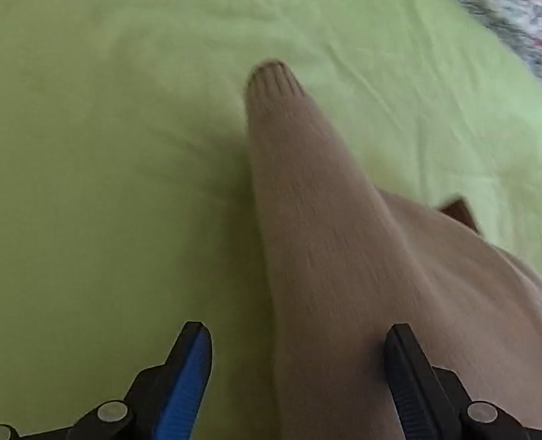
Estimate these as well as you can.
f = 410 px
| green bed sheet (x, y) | [4, 124] |
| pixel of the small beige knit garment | [334, 300] |
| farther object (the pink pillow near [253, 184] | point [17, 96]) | Not in frame |
